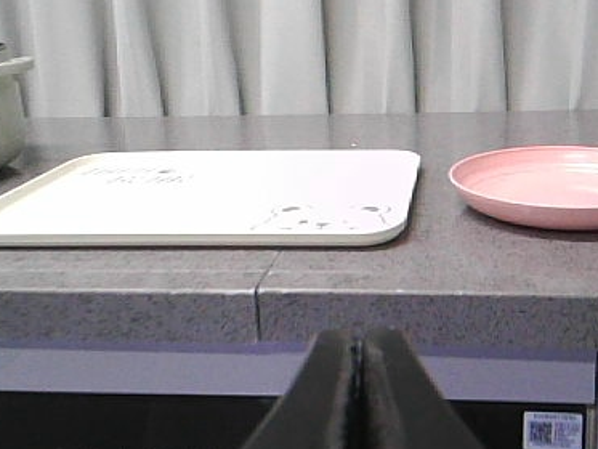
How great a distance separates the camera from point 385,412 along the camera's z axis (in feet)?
0.302

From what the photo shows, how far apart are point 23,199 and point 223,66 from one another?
458 millimetres

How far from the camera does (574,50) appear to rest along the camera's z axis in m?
1.048

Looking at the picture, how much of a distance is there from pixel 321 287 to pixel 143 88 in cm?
73.7

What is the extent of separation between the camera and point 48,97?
1.228m

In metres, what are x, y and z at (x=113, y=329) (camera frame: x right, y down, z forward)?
(-0.127, 0.072, 0.566)

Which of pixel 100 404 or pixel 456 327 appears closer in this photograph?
pixel 456 327

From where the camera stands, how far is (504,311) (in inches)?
20.09

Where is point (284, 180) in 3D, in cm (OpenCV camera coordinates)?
(-1.4, -4.3, 78.3)

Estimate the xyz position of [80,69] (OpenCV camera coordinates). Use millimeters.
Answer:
(-322, -231, 1205)

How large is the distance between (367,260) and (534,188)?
0.204m

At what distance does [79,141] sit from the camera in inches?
41.35

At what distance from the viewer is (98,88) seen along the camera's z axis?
121.7 centimetres

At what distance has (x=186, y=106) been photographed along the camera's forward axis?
1195mm

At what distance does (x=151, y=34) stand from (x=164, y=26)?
0.022 metres

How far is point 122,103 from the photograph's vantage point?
120.7 centimetres

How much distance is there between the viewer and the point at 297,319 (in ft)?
1.772

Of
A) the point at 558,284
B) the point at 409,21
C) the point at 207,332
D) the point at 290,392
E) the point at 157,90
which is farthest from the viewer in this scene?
the point at 157,90

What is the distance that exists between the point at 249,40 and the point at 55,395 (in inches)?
26.39

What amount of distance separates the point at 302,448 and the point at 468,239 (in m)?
0.531

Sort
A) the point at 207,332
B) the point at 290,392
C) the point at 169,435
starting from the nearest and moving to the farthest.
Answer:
1. the point at 290,392
2. the point at 207,332
3. the point at 169,435

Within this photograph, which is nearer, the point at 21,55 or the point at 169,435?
the point at 169,435

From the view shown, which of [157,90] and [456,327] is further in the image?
[157,90]
